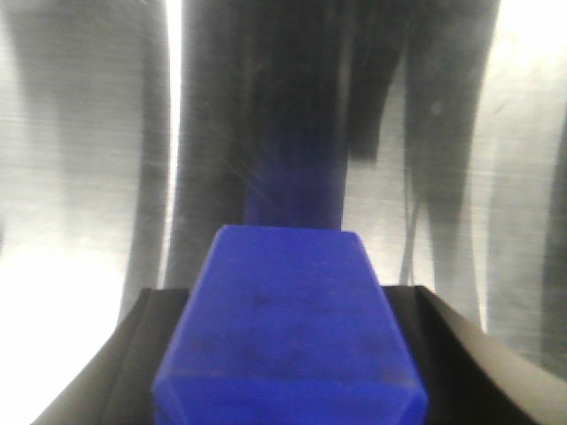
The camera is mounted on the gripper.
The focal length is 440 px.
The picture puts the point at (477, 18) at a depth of 5.5 in.
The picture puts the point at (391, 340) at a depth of 2.9 in.
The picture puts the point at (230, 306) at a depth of 3.3 in.
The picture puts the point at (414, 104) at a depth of 5.7 in.
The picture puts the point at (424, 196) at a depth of 6.0 in.
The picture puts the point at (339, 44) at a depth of 5.6 in.
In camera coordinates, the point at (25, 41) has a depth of 5.9 in.
